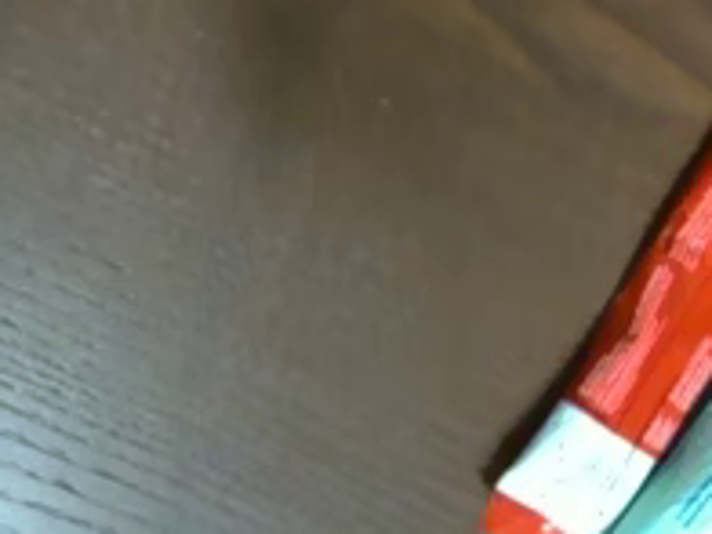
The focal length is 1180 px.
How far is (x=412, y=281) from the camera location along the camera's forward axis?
26.6cm

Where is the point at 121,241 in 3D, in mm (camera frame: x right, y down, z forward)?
(-50, -6, 258)

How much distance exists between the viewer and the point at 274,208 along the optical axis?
26.1 centimetres

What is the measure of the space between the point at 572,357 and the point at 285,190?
76mm

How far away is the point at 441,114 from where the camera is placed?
0.26m

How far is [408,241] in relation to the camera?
26.5 centimetres

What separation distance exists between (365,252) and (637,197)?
6.5 cm

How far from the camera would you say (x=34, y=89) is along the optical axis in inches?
9.92

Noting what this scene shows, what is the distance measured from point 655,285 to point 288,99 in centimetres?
9.2

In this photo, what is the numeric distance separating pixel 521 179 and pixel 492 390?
0.05 metres

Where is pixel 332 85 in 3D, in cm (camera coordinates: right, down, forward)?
(-0.5, -4.0, 25.9)

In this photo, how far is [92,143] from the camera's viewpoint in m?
0.26

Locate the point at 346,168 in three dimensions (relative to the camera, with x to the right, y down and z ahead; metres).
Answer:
(-0.002, -0.022, 0.261)

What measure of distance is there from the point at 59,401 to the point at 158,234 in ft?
0.14

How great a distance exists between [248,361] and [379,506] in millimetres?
45

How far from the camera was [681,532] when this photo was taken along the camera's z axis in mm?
258

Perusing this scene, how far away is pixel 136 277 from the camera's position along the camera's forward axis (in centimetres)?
25.9

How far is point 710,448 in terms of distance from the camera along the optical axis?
26.2 centimetres
